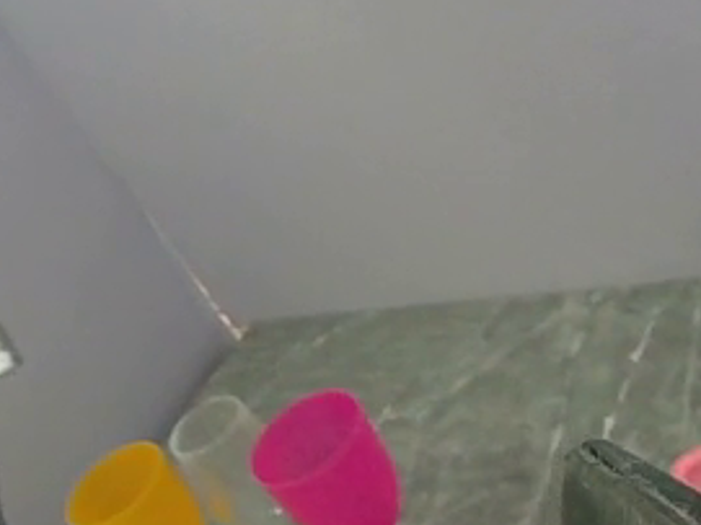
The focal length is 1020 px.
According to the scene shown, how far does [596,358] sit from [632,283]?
92 millimetres

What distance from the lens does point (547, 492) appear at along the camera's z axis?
740 mm

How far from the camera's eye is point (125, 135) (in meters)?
1.065

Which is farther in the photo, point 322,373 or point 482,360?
point 322,373

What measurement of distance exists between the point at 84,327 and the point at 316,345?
0.245 metres

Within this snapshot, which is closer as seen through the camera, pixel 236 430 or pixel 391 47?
pixel 236 430

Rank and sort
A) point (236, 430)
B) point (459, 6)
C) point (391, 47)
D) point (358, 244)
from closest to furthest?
1. point (236, 430)
2. point (459, 6)
3. point (391, 47)
4. point (358, 244)

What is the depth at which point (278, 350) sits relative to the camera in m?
1.102

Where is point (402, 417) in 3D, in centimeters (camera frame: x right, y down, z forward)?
(4.5, 13.8, 89.8)

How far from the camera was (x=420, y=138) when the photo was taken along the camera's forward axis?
894 millimetres

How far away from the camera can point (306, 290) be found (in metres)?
1.104

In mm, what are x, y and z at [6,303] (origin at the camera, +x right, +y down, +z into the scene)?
(-339, 41, 986)

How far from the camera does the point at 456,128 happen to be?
867 mm

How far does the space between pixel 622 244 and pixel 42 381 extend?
57.1 centimetres

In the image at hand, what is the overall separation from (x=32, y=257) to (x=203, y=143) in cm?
20.8

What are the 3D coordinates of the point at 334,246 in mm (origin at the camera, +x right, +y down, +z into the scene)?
(-17, -14, 1037)

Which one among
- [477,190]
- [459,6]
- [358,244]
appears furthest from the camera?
[358,244]

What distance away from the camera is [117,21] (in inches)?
37.72

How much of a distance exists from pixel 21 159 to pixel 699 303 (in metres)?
0.656

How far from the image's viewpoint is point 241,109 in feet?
3.162

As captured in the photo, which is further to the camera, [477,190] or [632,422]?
[477,190]

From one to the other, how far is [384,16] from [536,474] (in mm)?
377

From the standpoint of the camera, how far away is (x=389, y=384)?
94.9 cm
